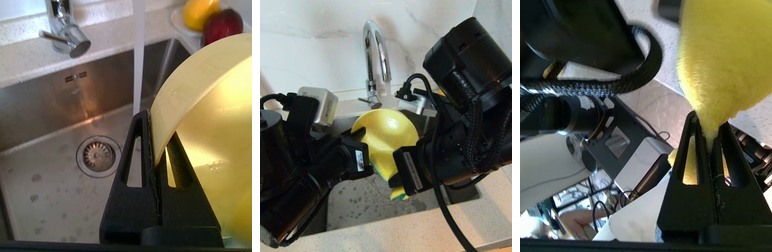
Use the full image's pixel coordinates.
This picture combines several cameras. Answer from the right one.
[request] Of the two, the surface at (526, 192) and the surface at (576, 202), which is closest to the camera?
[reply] surface at (526, 192)
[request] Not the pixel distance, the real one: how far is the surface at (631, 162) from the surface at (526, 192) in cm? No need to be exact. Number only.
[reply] 133
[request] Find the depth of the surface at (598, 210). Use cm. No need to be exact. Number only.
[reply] 240
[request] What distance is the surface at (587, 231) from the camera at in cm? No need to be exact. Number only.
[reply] 212
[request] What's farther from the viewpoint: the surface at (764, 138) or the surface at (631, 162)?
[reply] surface at (631, 162)
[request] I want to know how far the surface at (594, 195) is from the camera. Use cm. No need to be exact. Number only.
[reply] 247
